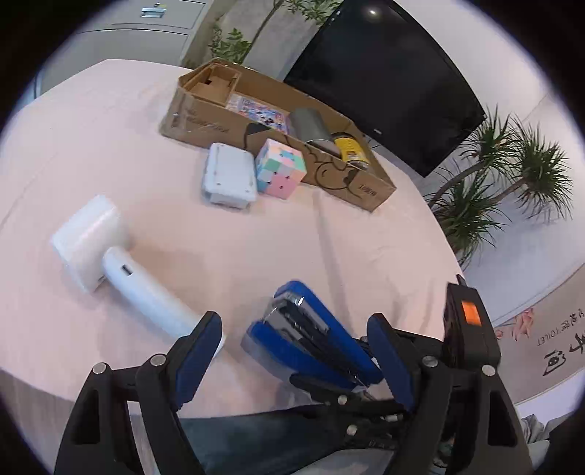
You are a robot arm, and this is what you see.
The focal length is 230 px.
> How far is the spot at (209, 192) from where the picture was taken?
Roughly 23.7 centimeters
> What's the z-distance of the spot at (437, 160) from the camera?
Roughly 108.2 centimeters
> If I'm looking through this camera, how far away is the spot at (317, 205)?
Roughly 37.6 centimeters
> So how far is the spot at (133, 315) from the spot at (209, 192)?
Roughly 15.5 centimeters
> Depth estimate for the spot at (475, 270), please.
Roughly 121.6 centimeters
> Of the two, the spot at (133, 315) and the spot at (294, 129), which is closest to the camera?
The spot at (133, 315)
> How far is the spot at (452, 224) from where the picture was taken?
Roughly 109.4 centimeters
